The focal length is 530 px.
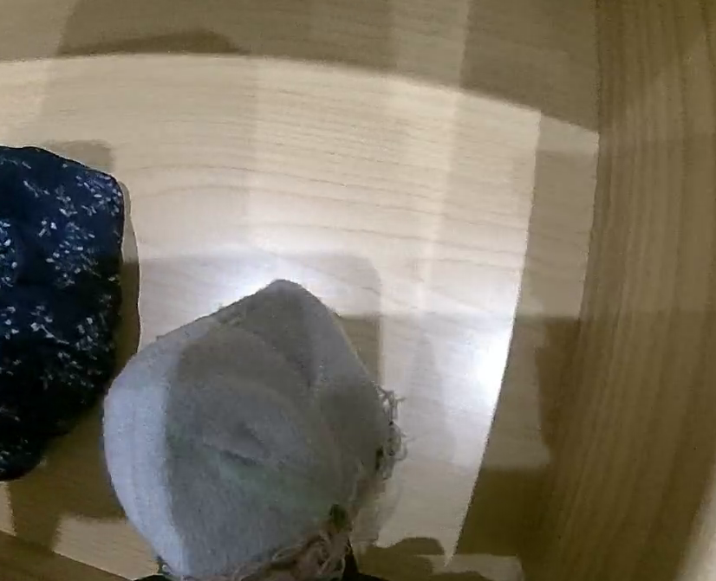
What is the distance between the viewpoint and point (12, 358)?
0.413 feet

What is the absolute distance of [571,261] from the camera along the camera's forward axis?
0.518 feet

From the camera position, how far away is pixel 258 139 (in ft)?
0.533

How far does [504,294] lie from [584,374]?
0.033 m

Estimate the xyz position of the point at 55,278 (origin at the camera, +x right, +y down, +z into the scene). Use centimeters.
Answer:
(-8.4, -0.6, 13.4)

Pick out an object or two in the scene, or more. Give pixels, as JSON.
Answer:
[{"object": "blue underwear", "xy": [13, 299]}, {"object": "white underwear", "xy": [247, 420]}]

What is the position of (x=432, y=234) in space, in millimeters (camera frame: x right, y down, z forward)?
(22, -17, 158)

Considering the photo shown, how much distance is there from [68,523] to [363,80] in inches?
7.03

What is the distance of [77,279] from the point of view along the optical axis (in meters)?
0.137

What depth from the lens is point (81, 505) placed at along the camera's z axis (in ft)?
0.494

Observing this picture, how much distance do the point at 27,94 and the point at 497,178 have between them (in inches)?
6.69

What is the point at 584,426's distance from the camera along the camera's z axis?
137mm

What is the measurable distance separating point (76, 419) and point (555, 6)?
218mm

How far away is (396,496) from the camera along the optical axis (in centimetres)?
15.1

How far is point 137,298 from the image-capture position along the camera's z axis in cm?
15.7
